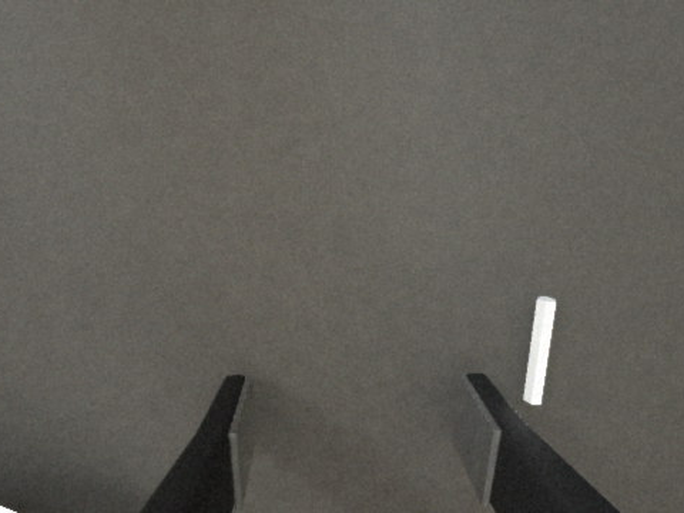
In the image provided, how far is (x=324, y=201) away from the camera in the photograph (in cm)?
9.9

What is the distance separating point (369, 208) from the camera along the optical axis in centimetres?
10.0

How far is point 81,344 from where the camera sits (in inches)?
4.22

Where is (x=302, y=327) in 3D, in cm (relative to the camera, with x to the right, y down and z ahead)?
(-1.1, 2.0, 10.8)

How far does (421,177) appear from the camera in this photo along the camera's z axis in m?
0.098

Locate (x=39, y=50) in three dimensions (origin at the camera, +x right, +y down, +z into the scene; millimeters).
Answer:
(-72, -49, 86)

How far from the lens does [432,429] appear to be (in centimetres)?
12.0

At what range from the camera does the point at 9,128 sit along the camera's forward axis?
0.090 meters

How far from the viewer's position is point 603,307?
0.362ft

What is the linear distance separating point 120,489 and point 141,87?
125 mm

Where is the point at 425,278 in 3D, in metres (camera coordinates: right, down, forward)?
(0.023, 0.006, 0.106)

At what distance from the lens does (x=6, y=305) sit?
0.103m

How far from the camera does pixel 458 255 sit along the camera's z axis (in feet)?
0.342
